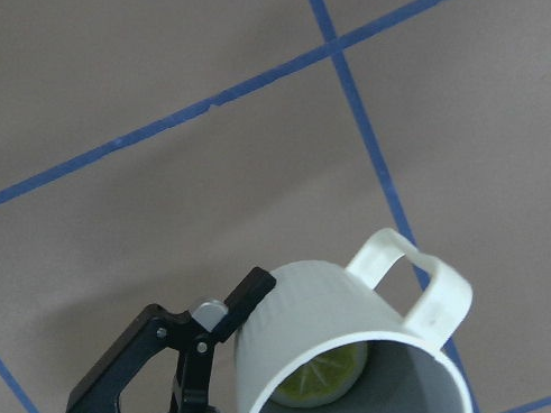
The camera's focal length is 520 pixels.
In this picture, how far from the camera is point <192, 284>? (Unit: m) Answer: ~0.465 m
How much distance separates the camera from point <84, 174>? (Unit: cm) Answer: ~42.6 cm
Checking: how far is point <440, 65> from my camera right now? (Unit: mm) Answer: ~398 mm
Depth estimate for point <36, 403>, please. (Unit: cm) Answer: ~50.9 cm
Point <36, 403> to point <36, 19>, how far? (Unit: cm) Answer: ~35.9 cm
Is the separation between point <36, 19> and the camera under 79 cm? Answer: Yes
